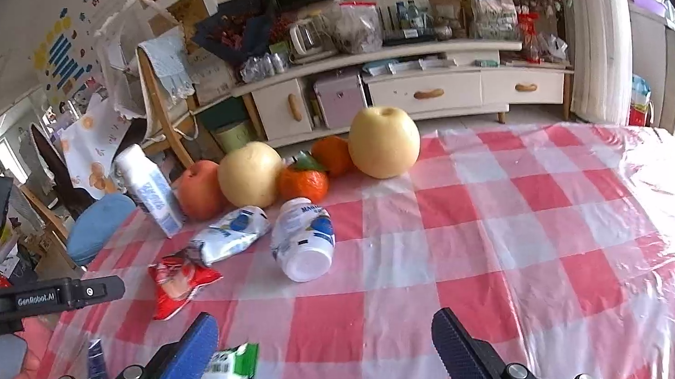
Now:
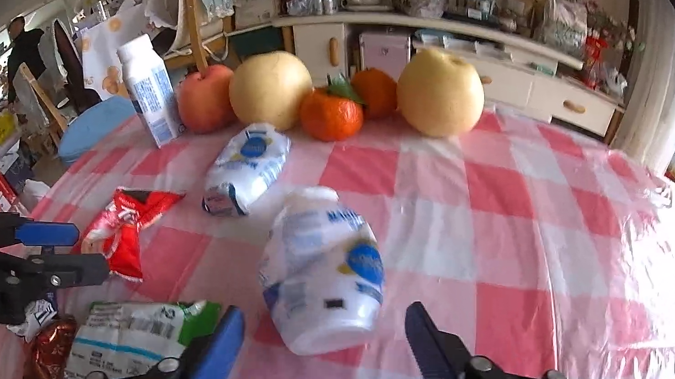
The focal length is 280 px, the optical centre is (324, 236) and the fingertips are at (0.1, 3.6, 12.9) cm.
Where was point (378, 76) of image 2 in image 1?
[332, 143]
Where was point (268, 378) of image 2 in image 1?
out of view
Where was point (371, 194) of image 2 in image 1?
[346, 240]
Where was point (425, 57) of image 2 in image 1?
[362, 116]
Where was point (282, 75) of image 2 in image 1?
[258, 163]
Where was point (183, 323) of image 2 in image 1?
[234, 361]
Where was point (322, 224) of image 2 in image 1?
[313, 271]
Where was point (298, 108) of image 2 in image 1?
[276, 185]
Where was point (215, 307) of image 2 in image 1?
[253, 346]
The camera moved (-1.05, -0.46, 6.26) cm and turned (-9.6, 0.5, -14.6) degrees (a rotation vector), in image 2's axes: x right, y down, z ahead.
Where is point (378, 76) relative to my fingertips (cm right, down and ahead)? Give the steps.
Same point in image 1: (332, 143)
Lens distortion: too large to triangulate
Depth ≈ 22.4 cm
Right of the camera ≈ 5.0 cm
Down from the camera ≈ -14.7 cm
From the fingertips = (right, down, depth) − fingertips = (5.0, -14.7, 22.4) − (0.1, 3.6, 12.9) = (4.9, -18.3, 9.5) cm
Would closing now pinch that exact spot? no
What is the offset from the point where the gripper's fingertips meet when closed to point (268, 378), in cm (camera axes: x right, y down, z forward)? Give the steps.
Same point in image 1: out of view, so can't triangulate
Depth ≈ 11.8 cm
Right of the camera ≈ -2.6 cm
Down from the camera ≈ 6.7 cm
From the fingertips = (right, down, depth) − fingertips = (-2.6, 6.7, 11.8) − (0.1, 3.6, 12.9) = (-2.7, 3.1, -1.1) cm
Would closing now pinch that exact spot? no
